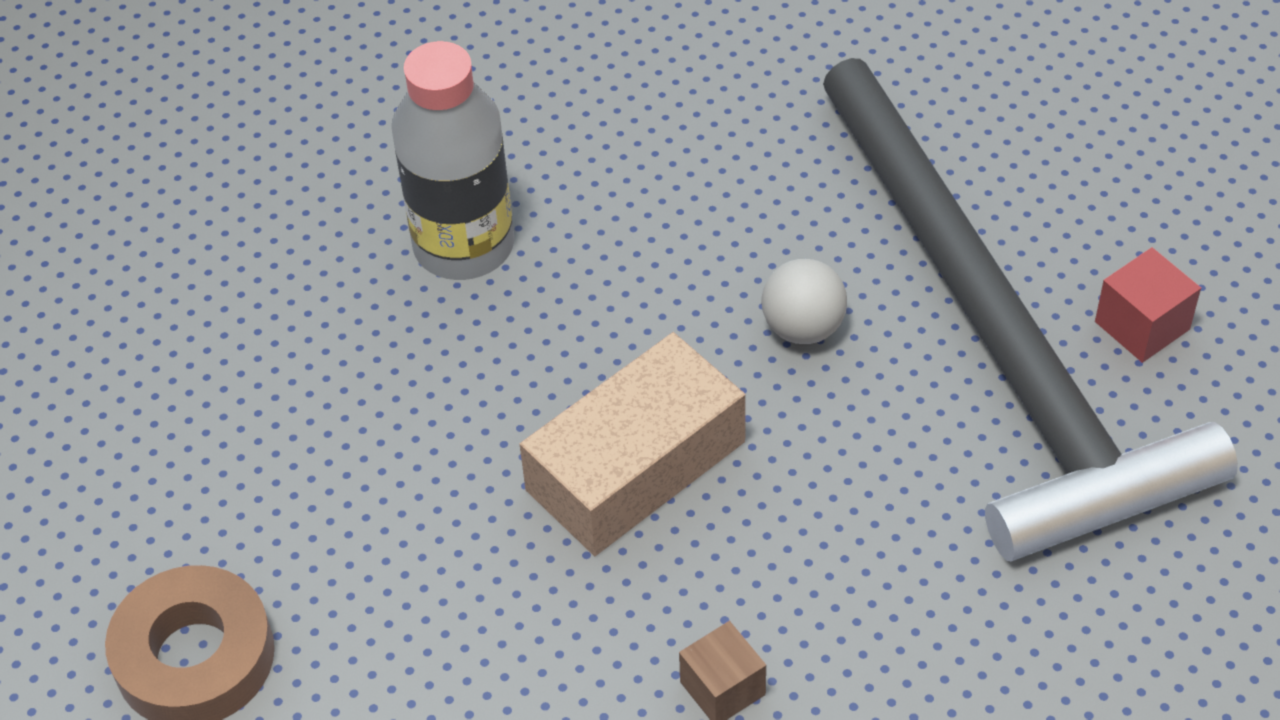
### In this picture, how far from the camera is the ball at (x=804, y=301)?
40.1 inches

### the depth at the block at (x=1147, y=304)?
40.0 inches

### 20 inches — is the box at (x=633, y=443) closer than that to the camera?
No

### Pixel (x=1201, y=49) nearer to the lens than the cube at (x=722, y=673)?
No

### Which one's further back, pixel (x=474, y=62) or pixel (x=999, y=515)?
Pixel (x=474, y=62)

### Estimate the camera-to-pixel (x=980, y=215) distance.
43.0 inches

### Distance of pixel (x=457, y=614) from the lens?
38.0 inches

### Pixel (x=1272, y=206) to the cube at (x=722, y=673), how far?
15.2 inches

